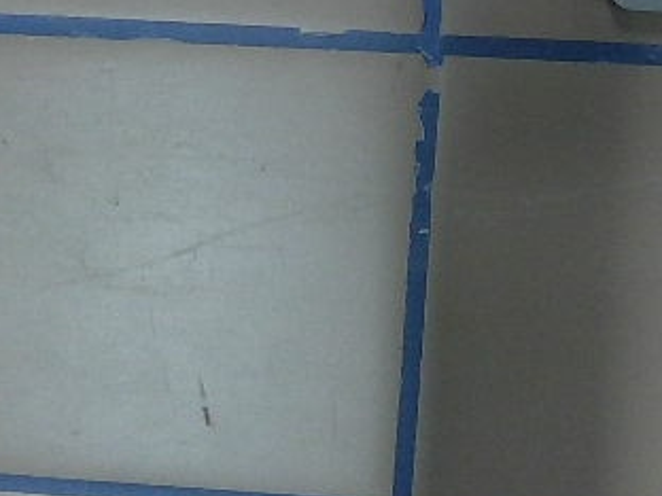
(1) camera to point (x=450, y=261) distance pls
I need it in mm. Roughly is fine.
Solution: 495 mm
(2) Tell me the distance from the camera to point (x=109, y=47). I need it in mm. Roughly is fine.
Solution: 474 mm
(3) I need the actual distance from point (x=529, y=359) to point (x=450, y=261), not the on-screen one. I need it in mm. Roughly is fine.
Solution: 64 mm
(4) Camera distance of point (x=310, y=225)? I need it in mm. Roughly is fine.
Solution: 493 mm
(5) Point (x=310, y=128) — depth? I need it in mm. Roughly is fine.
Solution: 480 mm
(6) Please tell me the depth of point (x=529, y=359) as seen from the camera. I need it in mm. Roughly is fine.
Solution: 506 mm
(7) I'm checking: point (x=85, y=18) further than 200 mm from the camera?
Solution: yes
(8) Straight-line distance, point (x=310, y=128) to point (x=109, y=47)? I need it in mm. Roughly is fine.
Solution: 105 mm
